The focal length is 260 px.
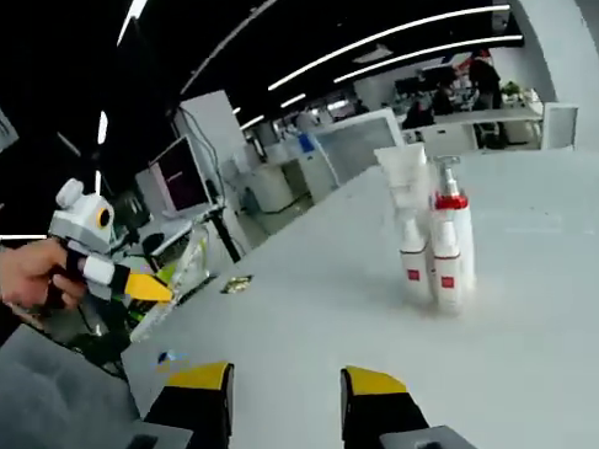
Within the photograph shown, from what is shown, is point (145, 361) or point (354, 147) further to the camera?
point (354, 147)

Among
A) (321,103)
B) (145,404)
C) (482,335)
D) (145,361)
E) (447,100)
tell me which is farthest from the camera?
(321,103)

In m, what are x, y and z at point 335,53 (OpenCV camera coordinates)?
(0.747, -3.420, 4.345)

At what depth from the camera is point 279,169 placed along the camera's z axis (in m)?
3.738

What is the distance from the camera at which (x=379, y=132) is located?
1095mm

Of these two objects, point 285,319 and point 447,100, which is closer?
point 285,319

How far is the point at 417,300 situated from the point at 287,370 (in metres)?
0.177

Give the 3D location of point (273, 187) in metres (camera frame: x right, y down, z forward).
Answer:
(-0.366, -0.533, 3.710)

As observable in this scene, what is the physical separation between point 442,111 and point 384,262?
4125 mm

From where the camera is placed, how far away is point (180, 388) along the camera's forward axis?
0.239 ft

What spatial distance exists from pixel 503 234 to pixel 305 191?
3.707 m

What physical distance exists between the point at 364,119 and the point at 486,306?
1013 mm

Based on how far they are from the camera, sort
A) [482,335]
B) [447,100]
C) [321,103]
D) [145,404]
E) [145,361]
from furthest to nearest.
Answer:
[321,103]
[447,100]
[145,361]
[145,404]
[482,335]

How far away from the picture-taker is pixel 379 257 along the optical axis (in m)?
0.424

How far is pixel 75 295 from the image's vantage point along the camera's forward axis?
0.700 ft

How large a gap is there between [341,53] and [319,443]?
5947mm

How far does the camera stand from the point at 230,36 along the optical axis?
2.627m

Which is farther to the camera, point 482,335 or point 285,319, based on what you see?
point 285,319

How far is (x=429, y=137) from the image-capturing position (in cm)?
195.6

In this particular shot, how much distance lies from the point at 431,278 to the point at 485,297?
0.267 feet

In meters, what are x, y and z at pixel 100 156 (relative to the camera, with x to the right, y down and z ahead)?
(-1.301, -0.487, 1.311)

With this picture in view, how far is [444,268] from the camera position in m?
0.231

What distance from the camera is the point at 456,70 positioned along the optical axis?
342.6 cm
